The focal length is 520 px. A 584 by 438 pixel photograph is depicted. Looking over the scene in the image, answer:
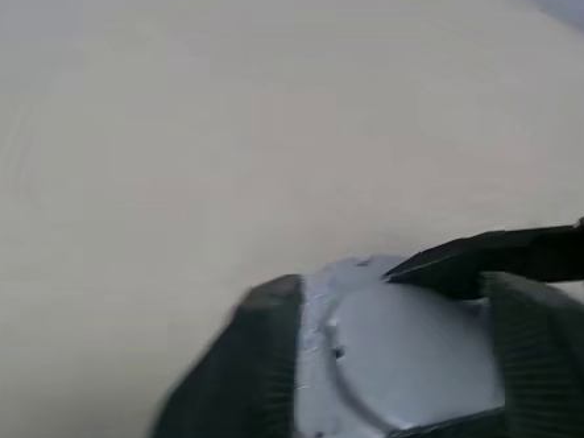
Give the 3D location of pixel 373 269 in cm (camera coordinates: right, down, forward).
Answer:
(3.0, 1.9, 18.7)

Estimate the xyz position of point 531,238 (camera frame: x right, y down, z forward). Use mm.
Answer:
(78, 6, 163)

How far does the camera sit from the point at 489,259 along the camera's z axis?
0.550 ft

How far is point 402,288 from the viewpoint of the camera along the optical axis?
0.583 ft

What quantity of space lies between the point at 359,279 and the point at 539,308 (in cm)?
10.7

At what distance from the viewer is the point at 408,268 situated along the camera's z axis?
17.8 centimetres

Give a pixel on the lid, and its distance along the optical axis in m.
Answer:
(402, 362), 0.156 m

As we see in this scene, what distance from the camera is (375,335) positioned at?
16.3 centimetres

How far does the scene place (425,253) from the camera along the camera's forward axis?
179mm

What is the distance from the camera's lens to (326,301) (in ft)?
0.569

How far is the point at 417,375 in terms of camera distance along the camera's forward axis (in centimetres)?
15.3

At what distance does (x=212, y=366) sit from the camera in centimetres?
7.0
